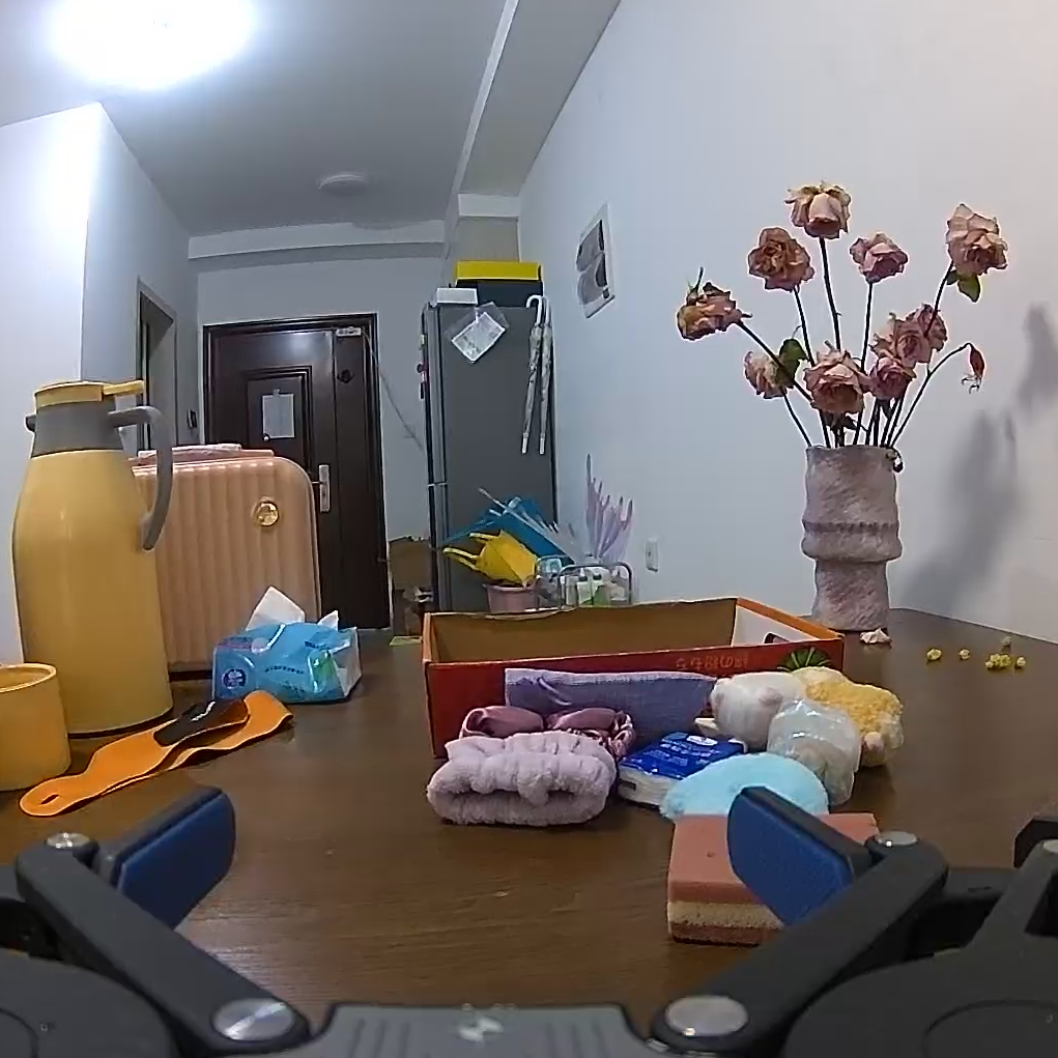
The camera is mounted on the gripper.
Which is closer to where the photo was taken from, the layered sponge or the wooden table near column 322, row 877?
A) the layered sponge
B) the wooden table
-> A
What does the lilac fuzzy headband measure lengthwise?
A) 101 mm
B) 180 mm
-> A
